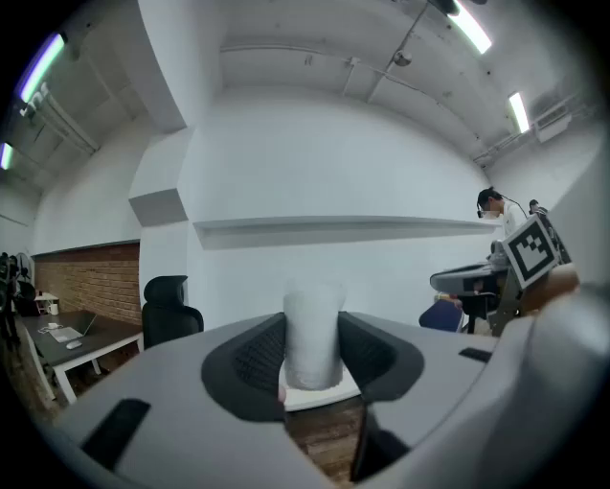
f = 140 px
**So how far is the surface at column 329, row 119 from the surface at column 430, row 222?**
142.9 centimetres

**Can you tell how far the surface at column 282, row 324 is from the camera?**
10.2 centimetres

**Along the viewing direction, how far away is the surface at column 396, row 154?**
110.5 centimetres

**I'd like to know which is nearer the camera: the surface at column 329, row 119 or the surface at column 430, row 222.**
the surface at column 329, row 119

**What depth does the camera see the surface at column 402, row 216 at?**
98.6 centimetres

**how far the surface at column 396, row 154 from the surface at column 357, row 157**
50.0 centimetres

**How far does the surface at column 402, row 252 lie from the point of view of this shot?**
112.1 centimetres

